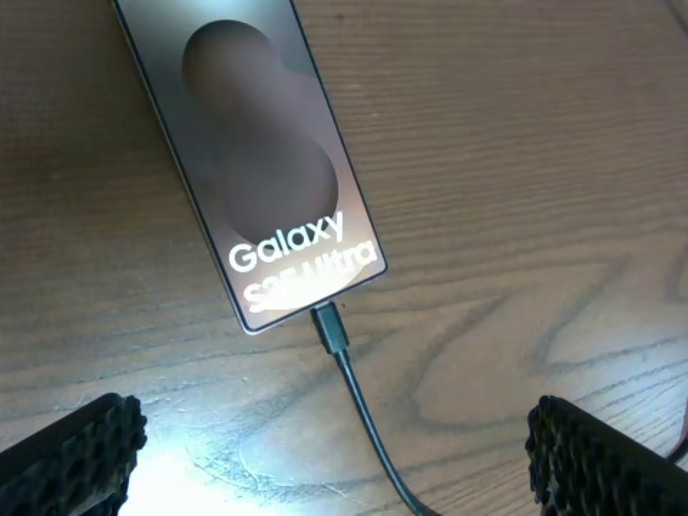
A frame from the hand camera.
Q: What's the along-axis gap between the gripper tips and the phone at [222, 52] in cm? Return JSON.
A: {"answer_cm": 15.2}
Q: How far left/right must the TCP travel to sit in line with the phone in cm? Return JSON. Positive means left.
A: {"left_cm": 4.9}
